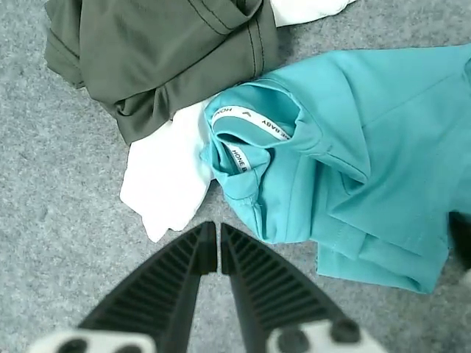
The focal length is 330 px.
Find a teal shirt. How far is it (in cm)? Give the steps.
Position in the image: (341, 151)
Edges: (336, 51), (336, 276)
Apparent span = 276 − 51 = 225 px
Real span ≈ 16.0 cm
Depth = focal length × real span ÷ apparent span = 330 × 16.0 ÷ 225 = 23.5 cm
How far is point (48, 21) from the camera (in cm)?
27.4
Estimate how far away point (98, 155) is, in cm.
27.4
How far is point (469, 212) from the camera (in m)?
0.237
